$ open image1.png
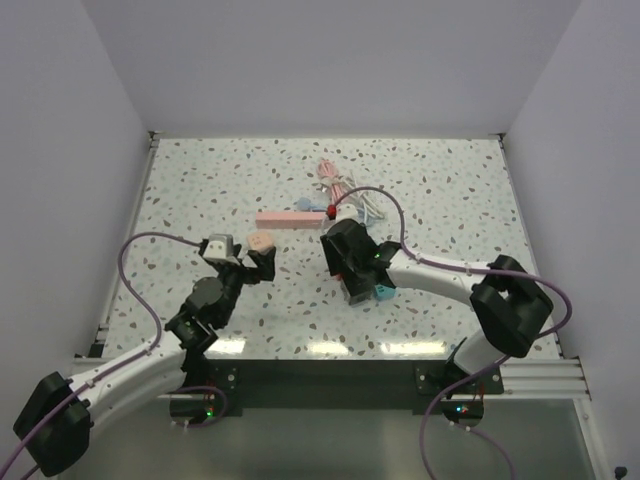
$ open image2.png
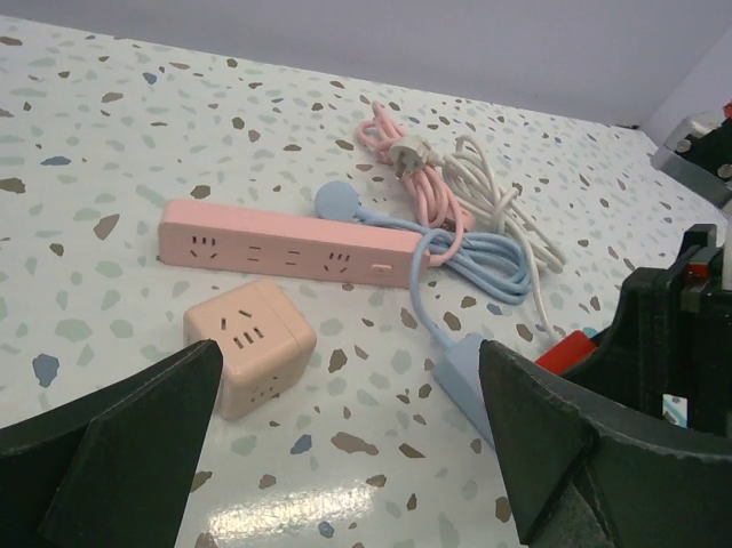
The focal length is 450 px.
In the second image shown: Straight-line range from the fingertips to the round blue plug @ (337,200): two hundred forty-six millimetres.
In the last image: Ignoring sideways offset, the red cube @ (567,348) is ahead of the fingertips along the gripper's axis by sixty-seven millimetres.
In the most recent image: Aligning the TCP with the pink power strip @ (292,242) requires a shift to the left.
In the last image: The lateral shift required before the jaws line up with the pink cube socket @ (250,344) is fifty-nine millimetres to the left.
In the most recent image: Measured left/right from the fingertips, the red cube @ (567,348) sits one hundred twenty-seven millimetres to the right.
